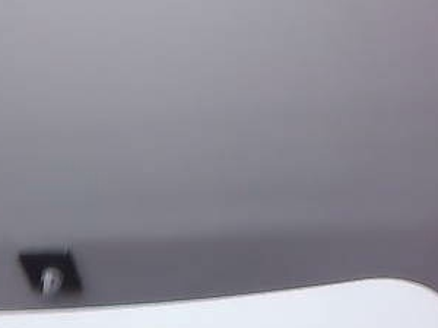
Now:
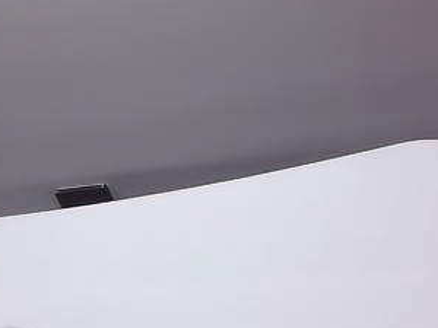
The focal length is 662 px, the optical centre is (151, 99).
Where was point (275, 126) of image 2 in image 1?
[249, 214]
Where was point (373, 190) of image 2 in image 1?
out of view
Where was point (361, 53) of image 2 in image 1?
[336, 156]
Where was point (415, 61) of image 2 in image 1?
[386, 170]
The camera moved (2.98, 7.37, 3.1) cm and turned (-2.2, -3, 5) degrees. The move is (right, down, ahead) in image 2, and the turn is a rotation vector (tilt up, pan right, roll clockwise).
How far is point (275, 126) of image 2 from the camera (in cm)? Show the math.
Same point in image 1: (249, 214)
Lens distortion: small
Corrected for the turn = (249, 214) rotated by (2.2, 3, -5) degrees = (293, 178)
Parallax in y = 178 - 126 = 52 px
Pixels from centre = 178 - 99 = 79 px
Depth = (focal length * move down - pixels from centre * move ahead) / parallax = (662 * 7.37 - 79 * 3.1) / 52 = (4878.94 - 244.9) / 52 = 4634.04 / 52 = 89.1 cm
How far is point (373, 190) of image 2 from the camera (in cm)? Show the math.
Same point in image 1: out of view, so can't triangulate
Estimated depth: about 45.4 cm
